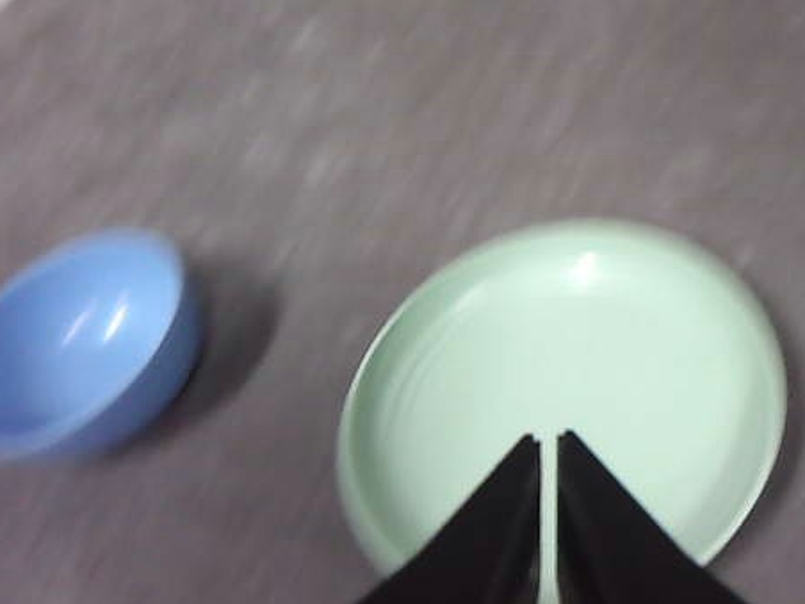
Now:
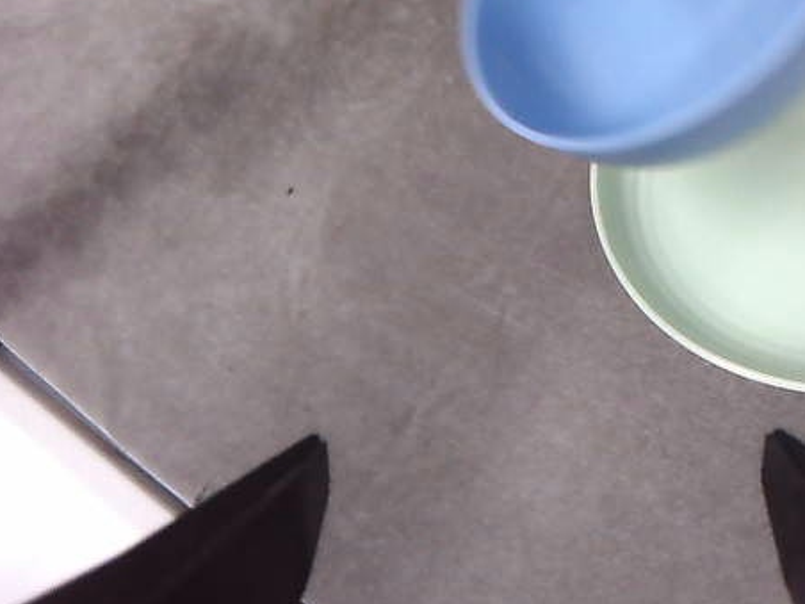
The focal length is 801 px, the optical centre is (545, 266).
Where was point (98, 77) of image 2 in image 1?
out of view
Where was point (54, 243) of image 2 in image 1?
out of view
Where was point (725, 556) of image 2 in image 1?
out of view
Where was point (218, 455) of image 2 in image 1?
out of view
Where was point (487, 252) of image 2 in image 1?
[249, 559]
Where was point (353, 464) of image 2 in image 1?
out of view
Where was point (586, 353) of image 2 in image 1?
out of view
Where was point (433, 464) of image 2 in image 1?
out of view
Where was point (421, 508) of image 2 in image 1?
out of view
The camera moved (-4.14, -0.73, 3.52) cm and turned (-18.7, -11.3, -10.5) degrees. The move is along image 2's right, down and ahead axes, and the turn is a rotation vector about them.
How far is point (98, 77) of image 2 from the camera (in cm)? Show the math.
In image 1: out of view, so can't triangulate
Estimated depth ≈ 52.8 cm
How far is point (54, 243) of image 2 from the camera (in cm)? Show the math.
In image 1: out of view, so can't triangulate
Estimated depth ≈ 47.7 cm
